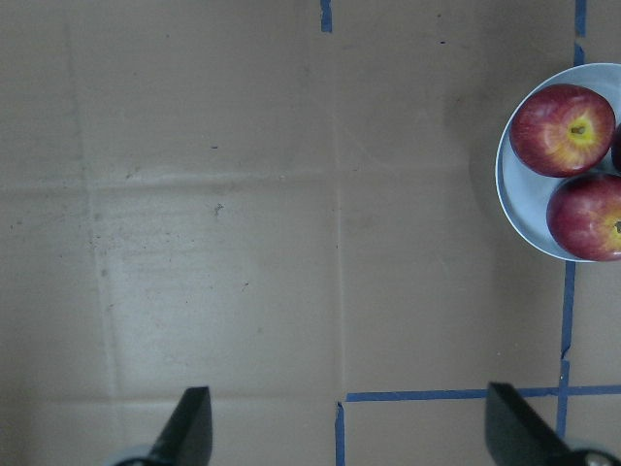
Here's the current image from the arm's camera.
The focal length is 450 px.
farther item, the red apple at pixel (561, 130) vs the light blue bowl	the light blue bowl
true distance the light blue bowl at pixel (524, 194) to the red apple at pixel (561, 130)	0.082 m
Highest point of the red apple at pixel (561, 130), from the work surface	0.074 m
